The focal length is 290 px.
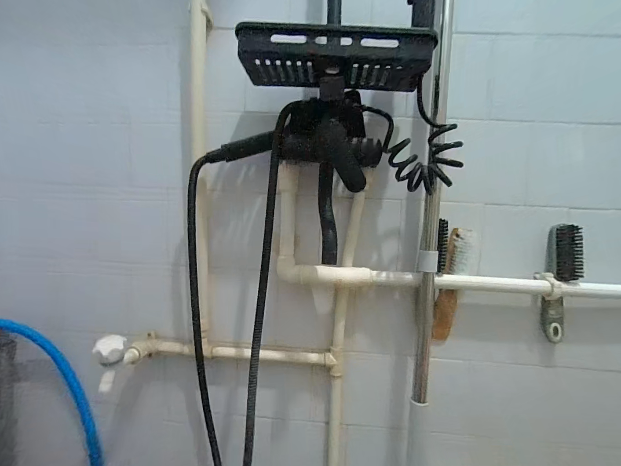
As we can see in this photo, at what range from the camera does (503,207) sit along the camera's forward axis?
542 mm

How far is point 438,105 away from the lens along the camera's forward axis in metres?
0.487

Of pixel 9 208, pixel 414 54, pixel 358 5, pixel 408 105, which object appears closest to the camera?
pixel 414 54

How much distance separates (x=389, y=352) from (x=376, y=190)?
0.321 meters

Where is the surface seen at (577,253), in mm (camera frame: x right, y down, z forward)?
(467, 35, 515)

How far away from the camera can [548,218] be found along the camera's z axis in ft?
1.773

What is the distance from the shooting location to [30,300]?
0.649 metres

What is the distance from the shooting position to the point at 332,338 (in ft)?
1.847

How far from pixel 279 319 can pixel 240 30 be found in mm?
487

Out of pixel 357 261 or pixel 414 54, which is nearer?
pixel 414 54

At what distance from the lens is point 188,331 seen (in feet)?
1.923

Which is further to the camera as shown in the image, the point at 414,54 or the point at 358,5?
the point at 358,5

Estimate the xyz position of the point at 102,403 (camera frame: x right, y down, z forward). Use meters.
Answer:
(-0.424, 0.347, 0.599)

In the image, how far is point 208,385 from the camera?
568mm

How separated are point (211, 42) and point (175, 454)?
835 millimetres

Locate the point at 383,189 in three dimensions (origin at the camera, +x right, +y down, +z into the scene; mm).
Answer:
(134, -81, 543)

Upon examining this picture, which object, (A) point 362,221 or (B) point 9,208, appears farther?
(B) point 9,208

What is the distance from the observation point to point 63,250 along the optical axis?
69.7 centimetres

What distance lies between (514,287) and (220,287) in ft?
1.755

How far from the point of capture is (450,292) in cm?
54.9

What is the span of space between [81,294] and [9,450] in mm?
339

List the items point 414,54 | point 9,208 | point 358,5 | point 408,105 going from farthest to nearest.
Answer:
point 9,208 > point 408,105 > point 358,5 > point 414,54

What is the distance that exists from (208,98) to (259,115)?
0.310ft
